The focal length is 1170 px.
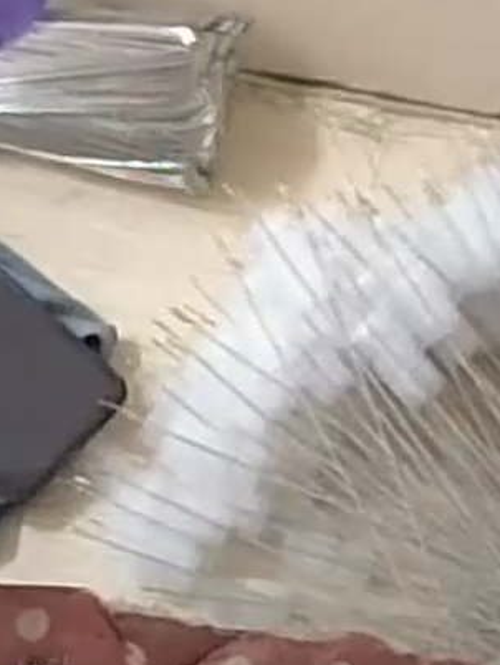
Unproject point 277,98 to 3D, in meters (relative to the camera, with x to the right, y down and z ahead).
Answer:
(0.014, -0.123, 0.631)

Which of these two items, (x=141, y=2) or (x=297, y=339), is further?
(x=141, y=2)

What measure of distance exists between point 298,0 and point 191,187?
0.108 metres

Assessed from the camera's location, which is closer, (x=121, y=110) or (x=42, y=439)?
(x=42, y=439)

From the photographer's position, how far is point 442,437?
1.609 feet

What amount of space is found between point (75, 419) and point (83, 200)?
0.406ft

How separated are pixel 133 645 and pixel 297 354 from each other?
5.43 inches

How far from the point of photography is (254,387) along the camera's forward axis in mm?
483

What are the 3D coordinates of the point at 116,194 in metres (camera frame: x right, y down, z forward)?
(-0.064, -0.066, 0.572)

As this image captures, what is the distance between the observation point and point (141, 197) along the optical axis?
0.570 metres

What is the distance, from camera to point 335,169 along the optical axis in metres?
0.600

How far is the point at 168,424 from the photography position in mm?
488

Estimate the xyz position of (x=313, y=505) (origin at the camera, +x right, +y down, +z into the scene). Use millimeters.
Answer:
(27, 74, 495)

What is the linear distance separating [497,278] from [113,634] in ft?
0.744

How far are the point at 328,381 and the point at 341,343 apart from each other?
17 millimetres

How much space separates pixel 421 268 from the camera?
49.3 centimetres

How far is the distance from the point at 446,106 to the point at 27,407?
0.911ft

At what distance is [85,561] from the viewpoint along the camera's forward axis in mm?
497

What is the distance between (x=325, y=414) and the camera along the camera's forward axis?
485 mm

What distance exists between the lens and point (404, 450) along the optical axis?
1.590ft

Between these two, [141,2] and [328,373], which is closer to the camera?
[328,373]
